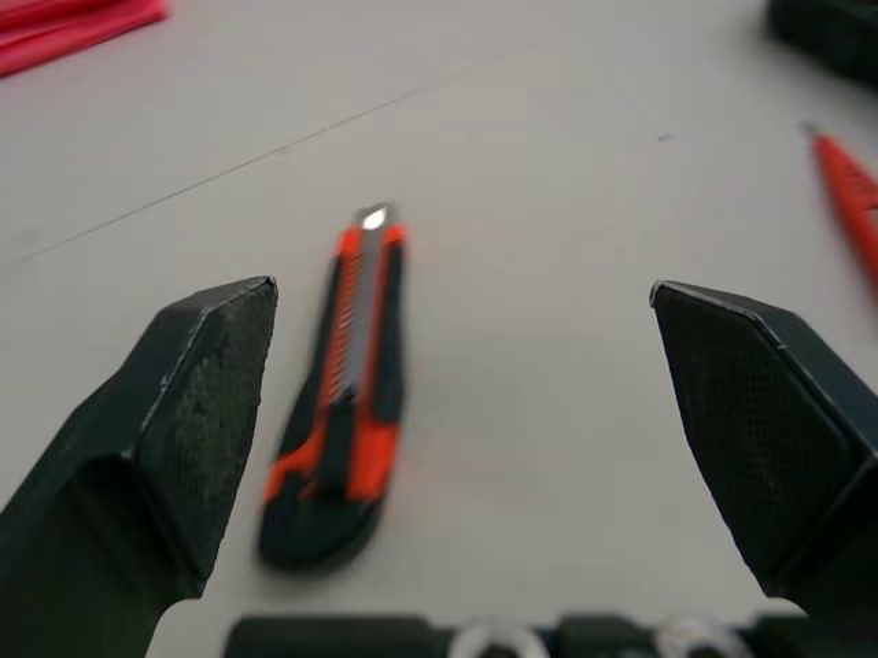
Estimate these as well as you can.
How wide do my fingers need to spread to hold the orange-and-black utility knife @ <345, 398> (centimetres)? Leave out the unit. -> 3.5
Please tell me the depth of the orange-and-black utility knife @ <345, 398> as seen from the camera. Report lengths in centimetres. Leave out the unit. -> 17.7
